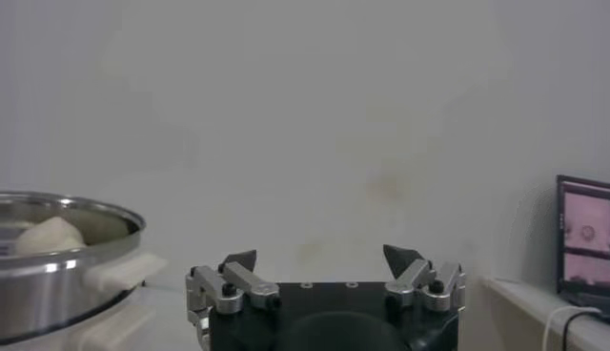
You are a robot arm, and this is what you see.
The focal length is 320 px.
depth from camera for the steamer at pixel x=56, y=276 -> 28.2 centimetres
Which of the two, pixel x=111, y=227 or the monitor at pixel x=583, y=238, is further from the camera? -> the monitor at pixel x=583, y=238
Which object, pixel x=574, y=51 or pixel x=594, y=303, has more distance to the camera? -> pixel x=574, y=51
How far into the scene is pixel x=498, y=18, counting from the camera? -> 69.1 centimetres
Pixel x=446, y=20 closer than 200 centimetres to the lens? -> yes
